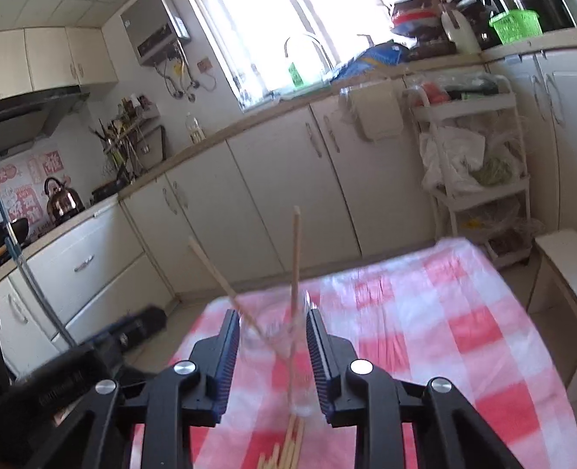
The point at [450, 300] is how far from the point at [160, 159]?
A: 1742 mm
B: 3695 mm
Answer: A
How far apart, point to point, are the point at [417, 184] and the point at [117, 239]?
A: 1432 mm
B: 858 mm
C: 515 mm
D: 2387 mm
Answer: A
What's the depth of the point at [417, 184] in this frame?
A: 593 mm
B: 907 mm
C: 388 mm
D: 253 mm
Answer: B
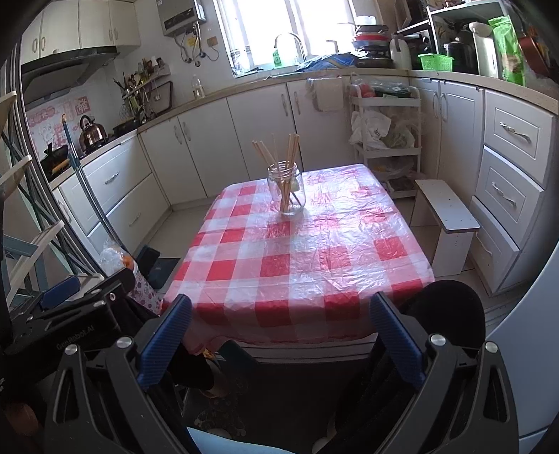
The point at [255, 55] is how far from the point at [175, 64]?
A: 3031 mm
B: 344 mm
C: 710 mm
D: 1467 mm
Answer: C
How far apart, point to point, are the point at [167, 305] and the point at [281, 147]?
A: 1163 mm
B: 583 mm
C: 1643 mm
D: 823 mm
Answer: A
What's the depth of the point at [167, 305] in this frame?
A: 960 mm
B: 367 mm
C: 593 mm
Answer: B
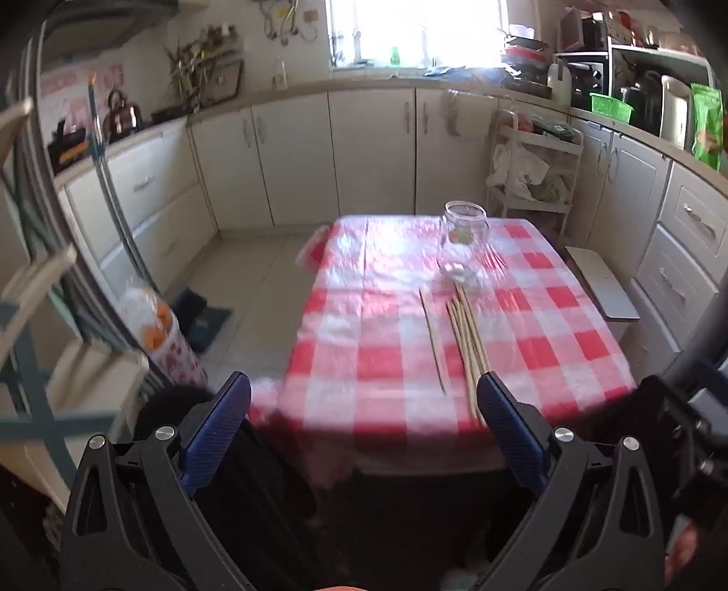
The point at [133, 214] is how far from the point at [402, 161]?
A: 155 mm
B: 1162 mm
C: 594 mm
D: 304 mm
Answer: B
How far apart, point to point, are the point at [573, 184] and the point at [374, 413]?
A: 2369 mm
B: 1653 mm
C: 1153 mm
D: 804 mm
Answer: C
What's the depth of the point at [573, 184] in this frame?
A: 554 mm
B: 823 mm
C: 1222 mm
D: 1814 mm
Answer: B
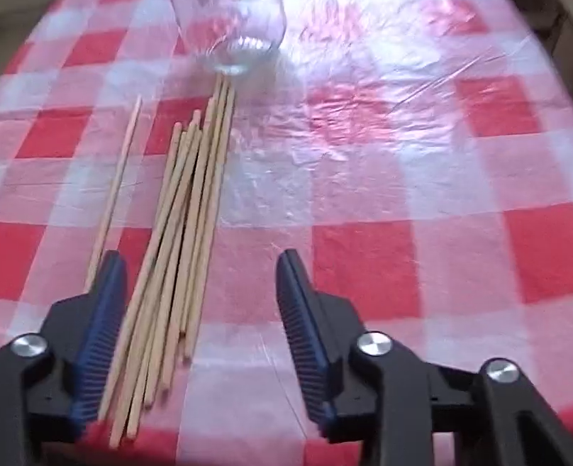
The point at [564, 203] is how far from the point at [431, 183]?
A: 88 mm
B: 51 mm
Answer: A
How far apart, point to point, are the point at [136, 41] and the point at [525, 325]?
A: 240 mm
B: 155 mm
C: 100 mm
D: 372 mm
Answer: D
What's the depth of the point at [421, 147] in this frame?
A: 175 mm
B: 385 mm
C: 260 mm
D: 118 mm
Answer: C
